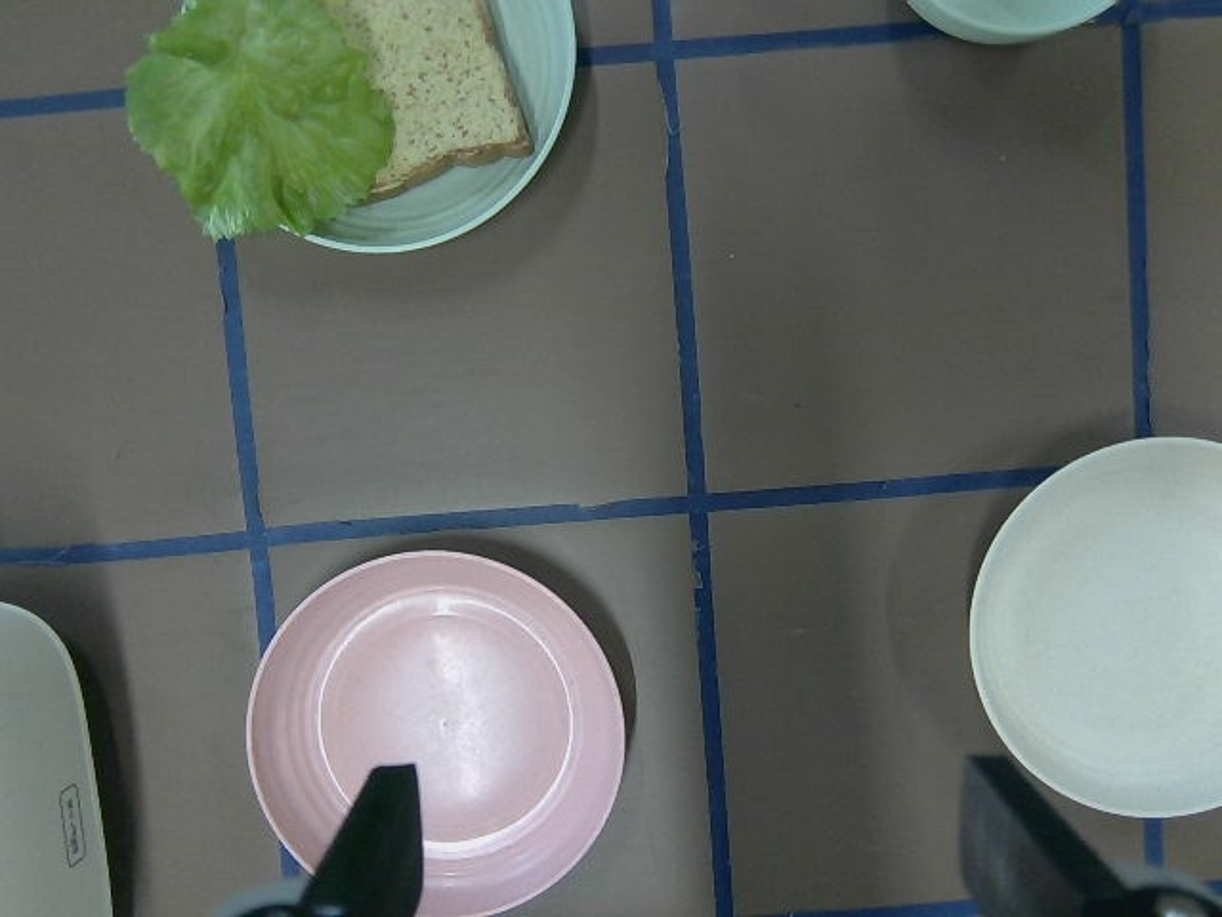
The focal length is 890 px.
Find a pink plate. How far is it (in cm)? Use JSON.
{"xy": [434, 660], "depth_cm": 49.3}
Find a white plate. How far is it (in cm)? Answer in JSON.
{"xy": [1096, 602], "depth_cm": 48.2}
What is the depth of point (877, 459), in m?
0.484
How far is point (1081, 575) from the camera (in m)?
0.481
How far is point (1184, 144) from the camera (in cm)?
47.0
